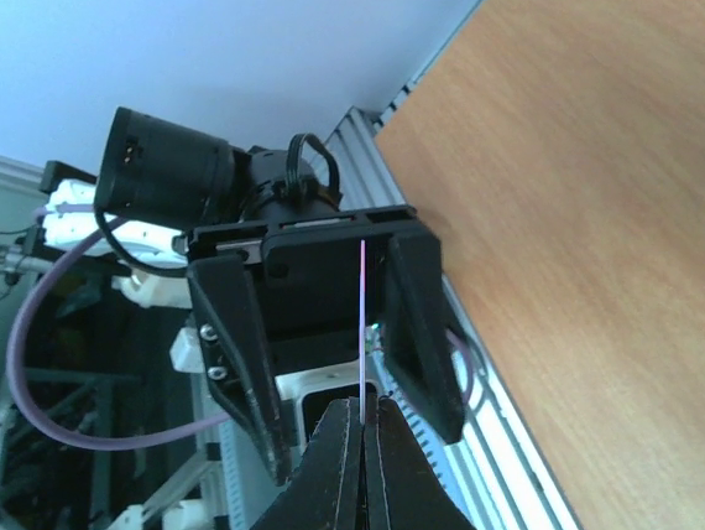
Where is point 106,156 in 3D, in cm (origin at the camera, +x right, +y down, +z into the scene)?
(-11.6, -5.1, 22.9)

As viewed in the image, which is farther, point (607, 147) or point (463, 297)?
point (463, 297)

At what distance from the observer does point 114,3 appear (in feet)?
1.72

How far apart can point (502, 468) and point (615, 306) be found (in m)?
0.17

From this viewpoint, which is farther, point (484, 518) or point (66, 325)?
point (66, 325)

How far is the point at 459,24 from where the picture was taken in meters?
0.66

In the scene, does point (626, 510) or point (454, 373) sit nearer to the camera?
point (454, 373)

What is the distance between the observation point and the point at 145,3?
0.53 meters

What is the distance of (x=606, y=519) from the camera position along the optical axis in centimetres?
35.6

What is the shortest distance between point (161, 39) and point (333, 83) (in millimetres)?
232

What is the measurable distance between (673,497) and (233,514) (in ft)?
1.99

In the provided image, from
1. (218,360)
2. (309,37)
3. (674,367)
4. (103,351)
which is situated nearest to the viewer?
(218,360)

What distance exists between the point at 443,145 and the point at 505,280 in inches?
7.54

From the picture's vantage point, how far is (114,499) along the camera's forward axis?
3.00 m

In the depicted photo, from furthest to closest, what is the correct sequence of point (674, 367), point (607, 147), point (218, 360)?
point (607, 147), point (674, 367), point (218, 360)

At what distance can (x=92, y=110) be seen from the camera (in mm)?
615

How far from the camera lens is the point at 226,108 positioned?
669mm

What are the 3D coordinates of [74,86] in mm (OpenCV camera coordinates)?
(-336, -217, 583)

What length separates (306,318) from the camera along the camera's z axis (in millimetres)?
213

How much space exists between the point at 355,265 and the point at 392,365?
0.04 m

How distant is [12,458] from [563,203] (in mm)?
3601

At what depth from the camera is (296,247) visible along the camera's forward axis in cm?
18.7

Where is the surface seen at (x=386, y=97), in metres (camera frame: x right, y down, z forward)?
(0.052, -0.254, 0.728)
